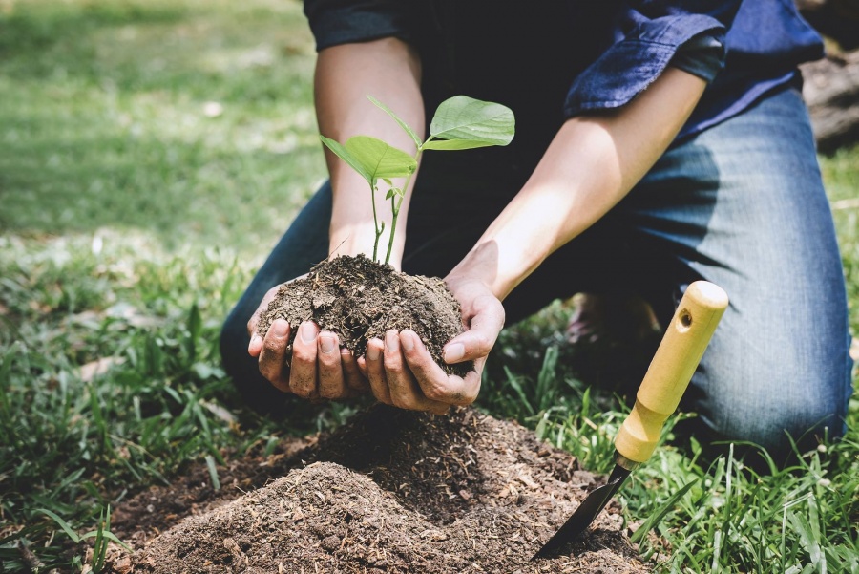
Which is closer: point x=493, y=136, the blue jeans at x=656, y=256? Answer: That would be point x=493, y=136.
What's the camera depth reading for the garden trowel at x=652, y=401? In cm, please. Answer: It's roughly 70.8 centimeters from the lens.
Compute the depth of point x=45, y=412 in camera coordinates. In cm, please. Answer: Depth: 100.5 centimeters.
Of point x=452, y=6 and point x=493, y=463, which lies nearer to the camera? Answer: It looks like point x=493, y=463 is nearer.
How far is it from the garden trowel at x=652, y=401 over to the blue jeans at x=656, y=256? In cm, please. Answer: Somewhere around 37.0 centimeters.
